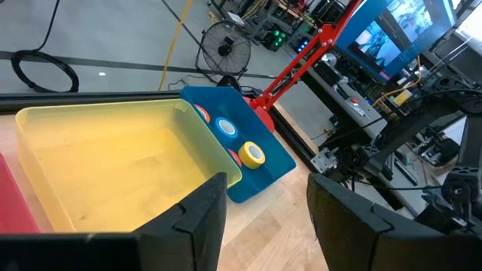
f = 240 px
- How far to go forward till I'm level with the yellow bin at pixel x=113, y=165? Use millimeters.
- 221 mm
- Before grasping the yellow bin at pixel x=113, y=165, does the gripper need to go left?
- Yes
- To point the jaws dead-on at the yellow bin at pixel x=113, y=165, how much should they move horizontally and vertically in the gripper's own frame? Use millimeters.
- Left: 200 mm and down: 104 mm
